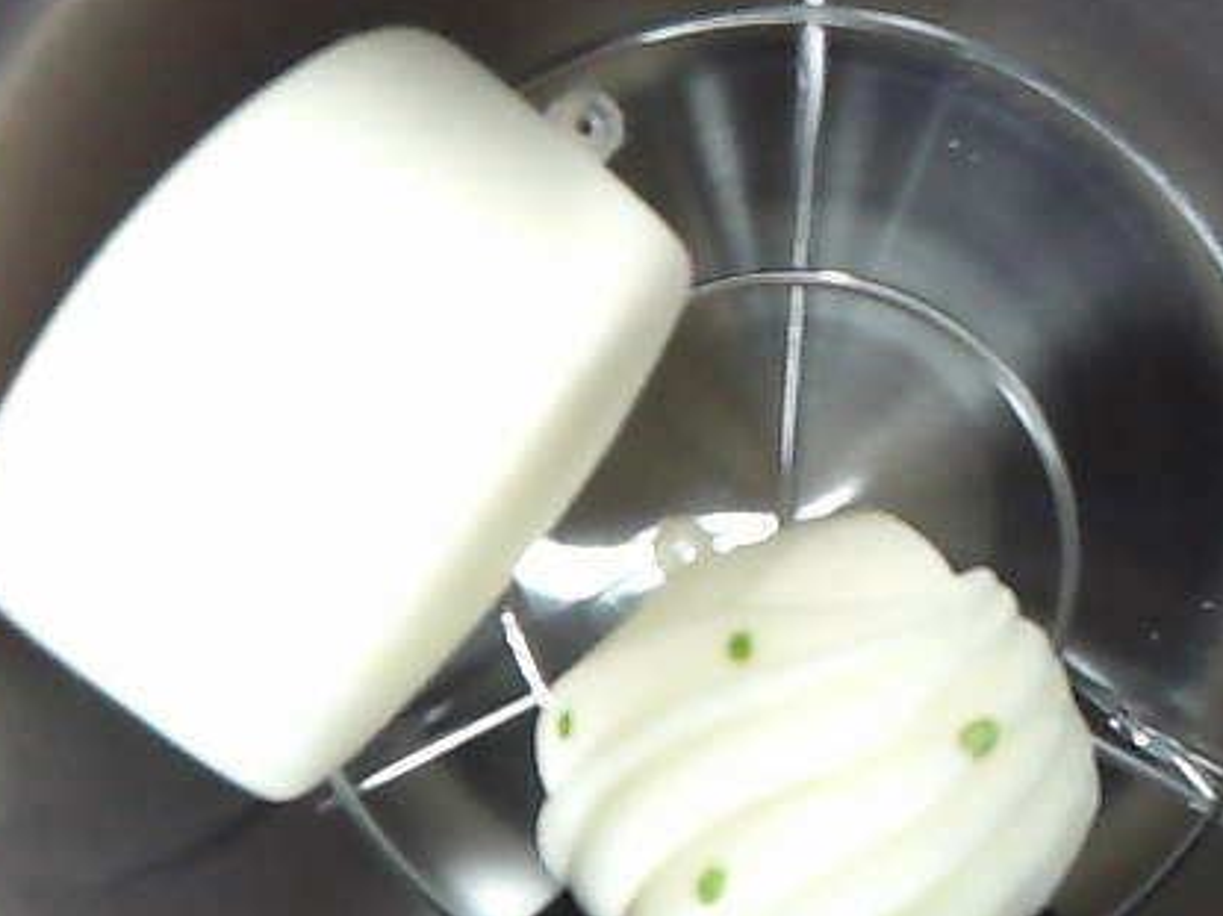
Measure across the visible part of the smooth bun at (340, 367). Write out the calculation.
Physical span ~ 5.7 cm
Endpoints: (98, 688), (536, 110)
Span in pixels = sqrt((536 - 98)**2 + (688 - 110)**2) = 725 px
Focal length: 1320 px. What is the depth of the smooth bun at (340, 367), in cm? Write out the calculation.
Depth = focal length * physical span / span in pixels = 1320 * 5.7 / 725 = 10.4 cm
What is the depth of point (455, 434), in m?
0.098
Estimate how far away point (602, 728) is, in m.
0.110
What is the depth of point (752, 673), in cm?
10.6
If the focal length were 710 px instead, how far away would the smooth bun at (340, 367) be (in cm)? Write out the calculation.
Depth = focal length * physical span / span in pixels = 710 * 5.7 / 725 = 5.6 cm
